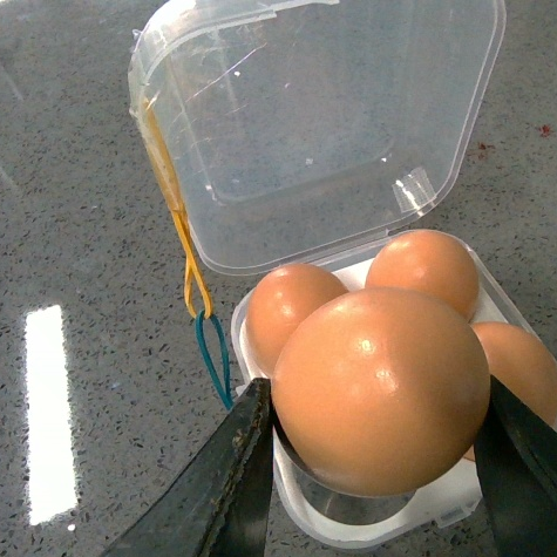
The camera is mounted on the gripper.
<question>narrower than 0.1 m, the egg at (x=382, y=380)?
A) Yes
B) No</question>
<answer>A)</answer>
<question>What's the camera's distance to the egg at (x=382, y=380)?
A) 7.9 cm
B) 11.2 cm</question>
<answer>A)</answer>
